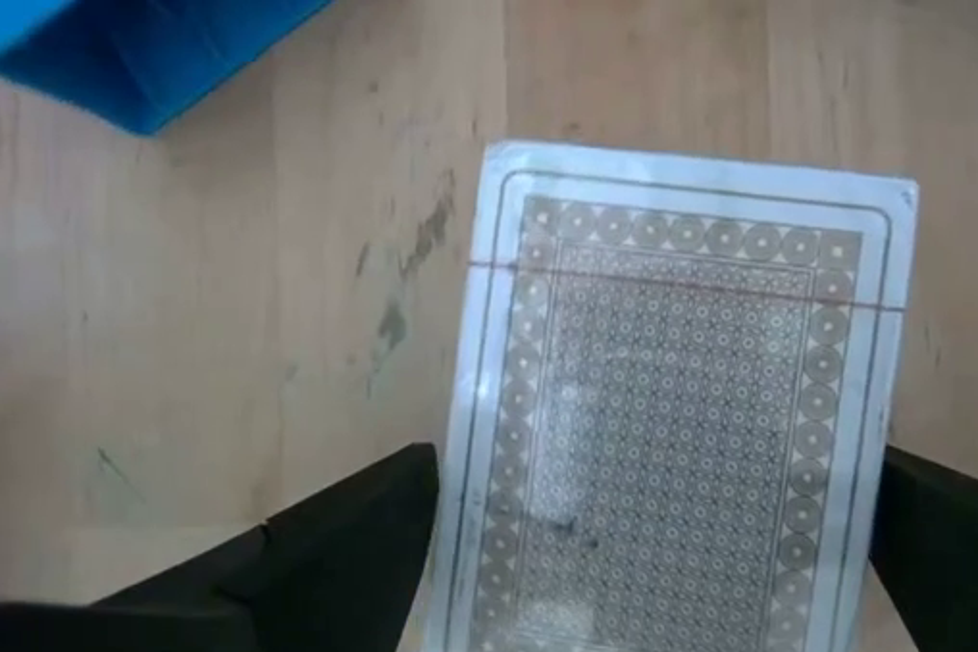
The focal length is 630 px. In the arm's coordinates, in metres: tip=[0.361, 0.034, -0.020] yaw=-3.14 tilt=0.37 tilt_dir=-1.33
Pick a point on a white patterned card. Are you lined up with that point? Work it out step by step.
White patterned card: pixel (678, 416)
Where the gripper would land: (640, 461)
Error right in the image ≈ 0.006 m
Error up in the image ≈ 0.010 m
Image right, in the arm's axes = (cos(yaw), sin(yaw)) = (cos(-3.14), sin(-3.14)) = (-1.000, -0.002)
Image up, in the arm's axes = (-sin(yaw), cos(yaw)) = (0.002, -1.000)
Move = error right · image right + error up · image up = 0.006 · (-1.000, -0.002) + 0.010 · (0.002, -1.000) = (-0.006, -0.010) m
Target = tip + move = (0.361, 0.034) + (-0.006, -0.010) = (0.355, 0.024) m
Length of the move = √((-0.006)² + (-0.010)²) = 0.012 m
Lined up (within 0.02 m)? 0.012 < 0.02, so yes
